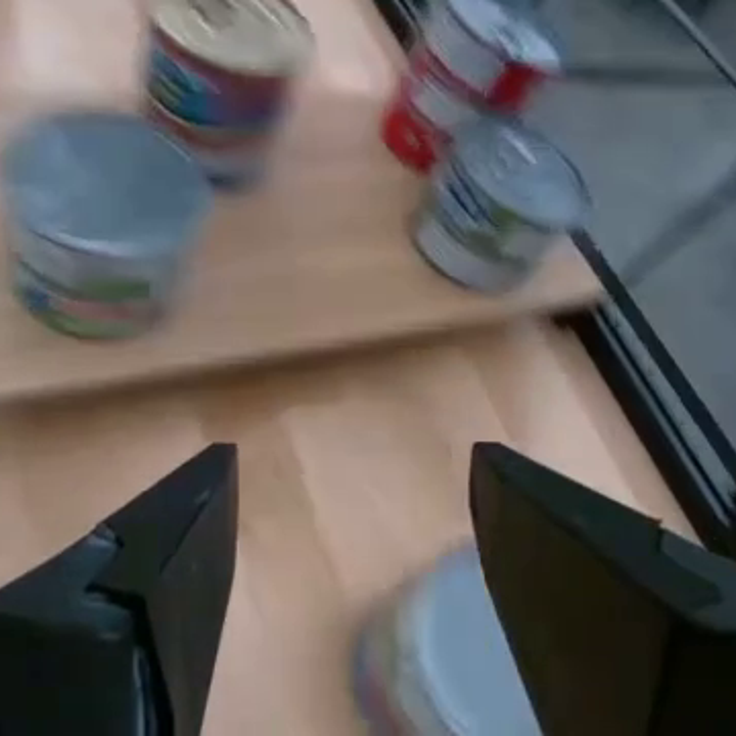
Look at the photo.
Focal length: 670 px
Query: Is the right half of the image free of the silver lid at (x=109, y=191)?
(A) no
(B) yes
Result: B
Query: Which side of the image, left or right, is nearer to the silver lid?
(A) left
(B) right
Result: A
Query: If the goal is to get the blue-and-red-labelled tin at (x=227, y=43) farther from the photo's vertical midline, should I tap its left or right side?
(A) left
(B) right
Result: B
